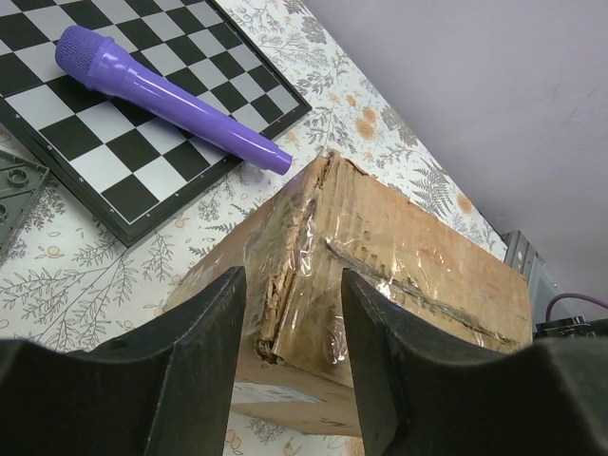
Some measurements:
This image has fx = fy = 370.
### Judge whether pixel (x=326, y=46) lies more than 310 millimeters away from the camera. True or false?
true

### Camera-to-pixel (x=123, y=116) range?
That's 350 millimeters.

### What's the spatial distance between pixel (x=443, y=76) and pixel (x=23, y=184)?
Straight line: 625 millimeters.

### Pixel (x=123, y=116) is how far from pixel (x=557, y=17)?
589 millimeters or so.

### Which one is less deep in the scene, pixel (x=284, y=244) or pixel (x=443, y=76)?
Pixel (x=284, y=244) is the nearer one.

